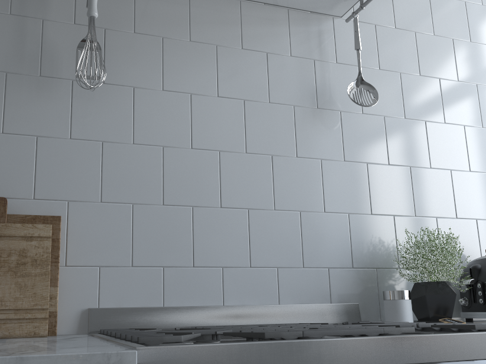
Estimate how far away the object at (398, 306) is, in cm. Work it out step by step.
Edges: (398, 290), (398, 322)
Physical span ≈ 8.9 cm
Span in pixels = 322 - 290 = 32 px
Focal length ≈ 520 px
Distance = focal length * physical span / span in pixels = 520 * 8.9 / 32 = 144.6 cm
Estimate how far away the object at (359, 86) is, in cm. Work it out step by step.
Edges: (353, 18), (376, 103)
Physical span ≈ 27.4 cm
Span in pixels = sqrt((376 - 353)^2 + (103 - 18)^2) = 88 px
Distance = focal length * physical span / span in pixels = 520 * 27.4 / 88 = 161.9 cm
